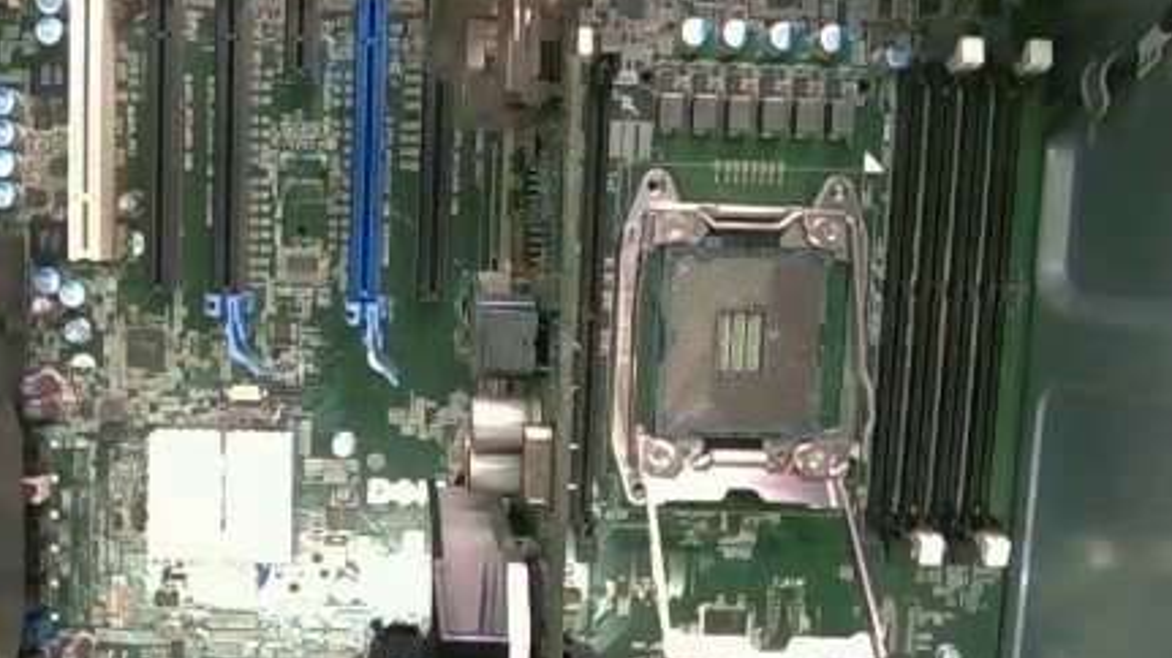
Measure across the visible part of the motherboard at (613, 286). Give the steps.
Physical size ≈ 30.4 cm
Edge pixels: (30, 281), (1025, 291)
Size in the image = √((1025 − 30)² + (291 − 281)²) = 995 px
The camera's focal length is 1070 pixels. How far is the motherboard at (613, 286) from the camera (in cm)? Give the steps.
Distance = focal length × physical size / size in the image = 1070 × 30.4 / 995 = 32.7 cm
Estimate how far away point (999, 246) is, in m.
0.325
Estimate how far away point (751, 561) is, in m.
0.338
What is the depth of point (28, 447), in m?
0.328
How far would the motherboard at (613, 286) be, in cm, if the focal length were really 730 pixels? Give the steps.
Distance = focal length × physical size / size in the image = 730 × 30.4 / 995 = 22.3 cm
